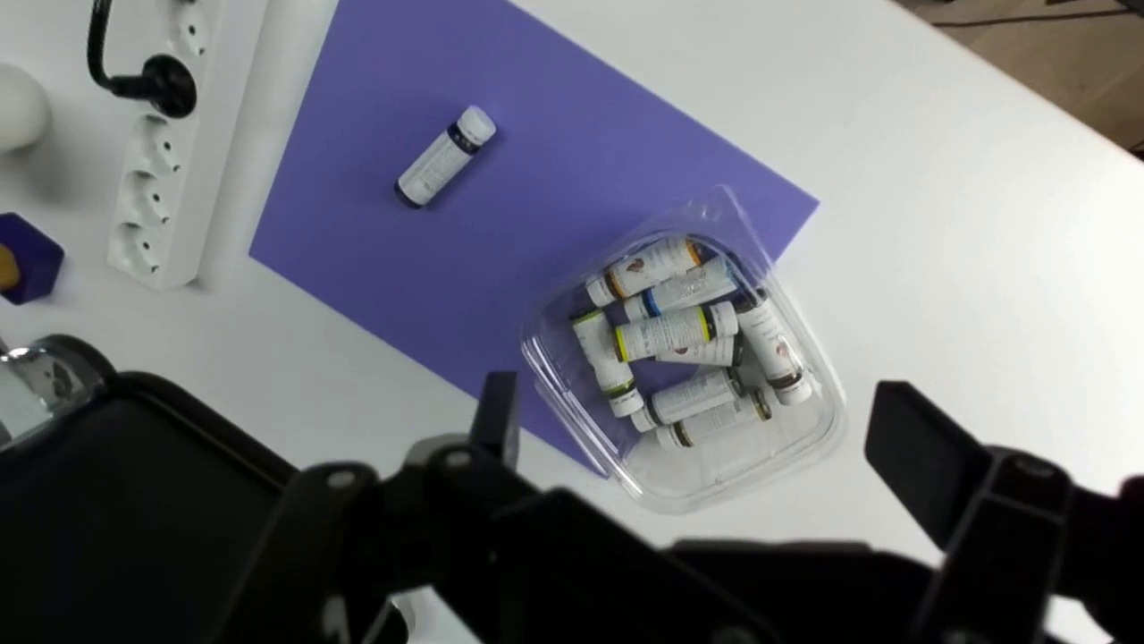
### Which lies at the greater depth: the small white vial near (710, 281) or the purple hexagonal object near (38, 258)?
The purple hexagonal object

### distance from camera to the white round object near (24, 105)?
Roughly 18.7 inches

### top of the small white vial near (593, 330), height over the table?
Roughly 1.3 inches

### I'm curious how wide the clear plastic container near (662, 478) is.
Roughly 7.2 inches

